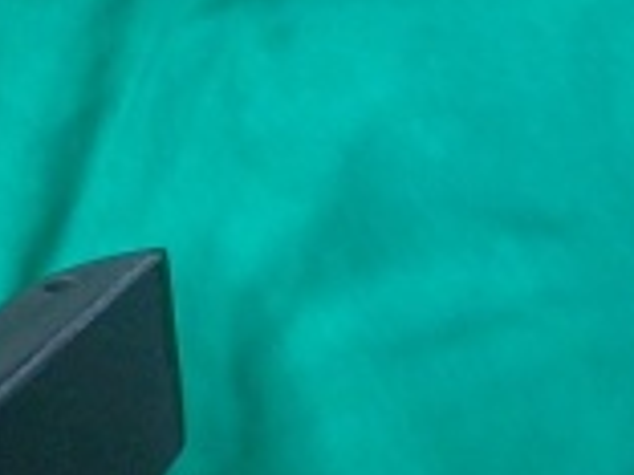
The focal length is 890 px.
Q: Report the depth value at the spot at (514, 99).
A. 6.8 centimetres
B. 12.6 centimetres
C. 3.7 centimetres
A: B
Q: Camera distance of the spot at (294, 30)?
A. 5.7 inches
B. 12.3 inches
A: A
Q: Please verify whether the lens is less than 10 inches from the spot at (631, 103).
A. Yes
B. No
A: A
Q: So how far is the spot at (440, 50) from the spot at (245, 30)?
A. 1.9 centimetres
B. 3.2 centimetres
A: B
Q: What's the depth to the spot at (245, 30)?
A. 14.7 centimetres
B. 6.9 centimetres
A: A
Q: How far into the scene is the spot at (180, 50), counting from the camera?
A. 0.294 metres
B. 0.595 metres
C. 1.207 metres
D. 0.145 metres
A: D
